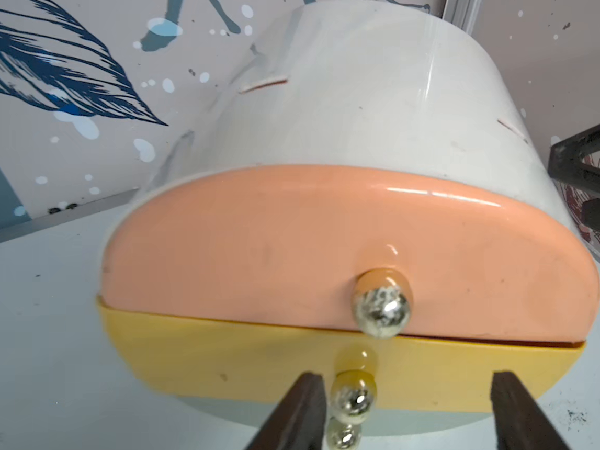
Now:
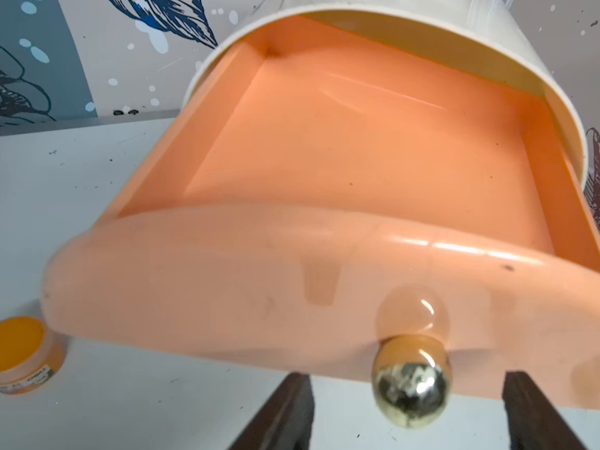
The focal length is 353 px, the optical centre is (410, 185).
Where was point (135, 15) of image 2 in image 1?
[52, 106]
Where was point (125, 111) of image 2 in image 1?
[62, 207]
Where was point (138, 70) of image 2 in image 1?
[69, 161]
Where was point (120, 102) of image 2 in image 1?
[55, 199]
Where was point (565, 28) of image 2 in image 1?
[537, 34]
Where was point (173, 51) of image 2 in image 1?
[106, 133]
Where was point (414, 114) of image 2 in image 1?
hidden
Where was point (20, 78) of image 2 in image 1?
out of view
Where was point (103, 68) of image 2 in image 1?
[28, 168]
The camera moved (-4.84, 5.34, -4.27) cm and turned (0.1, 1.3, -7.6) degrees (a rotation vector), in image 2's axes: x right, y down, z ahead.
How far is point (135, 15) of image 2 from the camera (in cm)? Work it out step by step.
In image 1: (52, 106)
Lens distortion: small, but non-square pixels can throw off triangulation
Depth ≈ 37.6 cm
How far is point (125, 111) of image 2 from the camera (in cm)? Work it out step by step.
In image 1: (62, 207)
Lens distortion: small
Corrected for the turn = (62, 207) rotated by (-0.1, -1.3, 7.6) degrees = (46, 160)
Shift in x = 46 − 125 = -79 px
Pixels from centre = 46 − 410 = -364 px
Depth = (focal length × move right − pixels from centre × move ahead) ÷ shift = (353 × (-4.84) − (-364) × (-4.27)) ÷ (-79) = (-1708.52 − 1554.28) ÷ (-79) = -3262.8 ÷ (-79) = 41.3 cm
